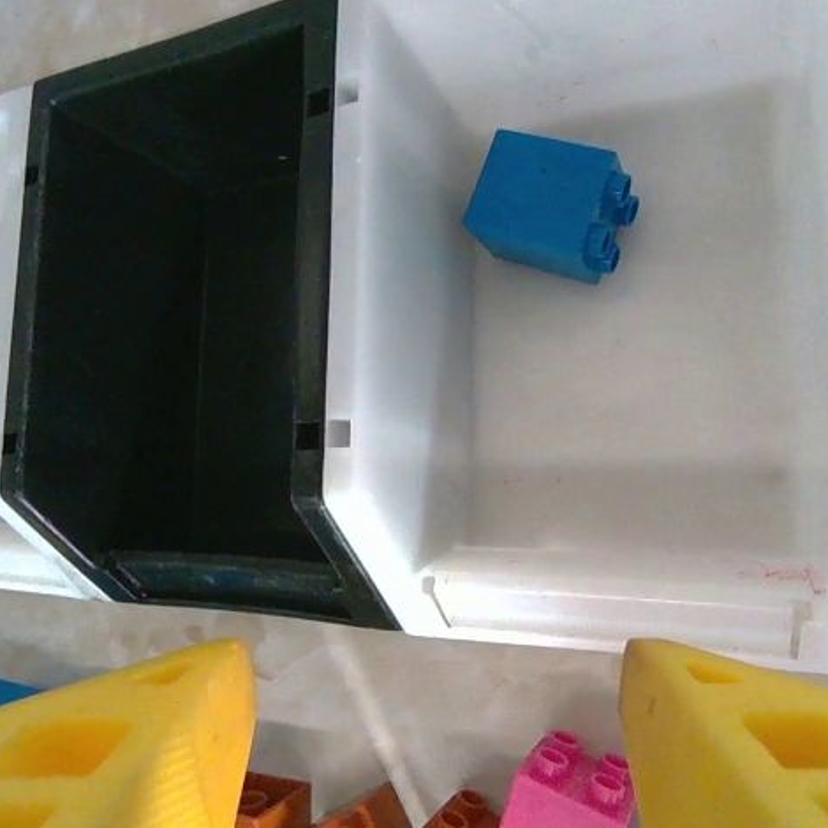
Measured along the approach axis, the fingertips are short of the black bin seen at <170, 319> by 19.4 cm.
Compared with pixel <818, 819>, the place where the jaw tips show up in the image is higher.
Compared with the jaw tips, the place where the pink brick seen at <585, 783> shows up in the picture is lower.
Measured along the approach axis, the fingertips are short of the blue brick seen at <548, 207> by 13.8 cm.
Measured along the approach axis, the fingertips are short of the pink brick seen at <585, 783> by 6.1 cm.
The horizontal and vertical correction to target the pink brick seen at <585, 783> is 4.3 cm right and 10.6 cm down.
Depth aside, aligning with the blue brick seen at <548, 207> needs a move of 3.3 cm right and 3.9 cm up.
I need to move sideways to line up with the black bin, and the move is 10.4 cm left.
